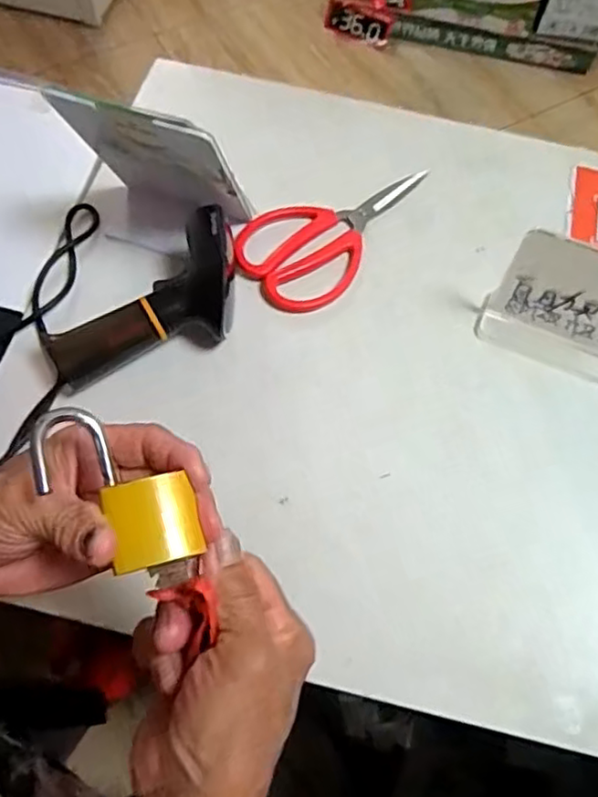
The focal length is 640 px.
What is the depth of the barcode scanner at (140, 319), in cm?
47.3
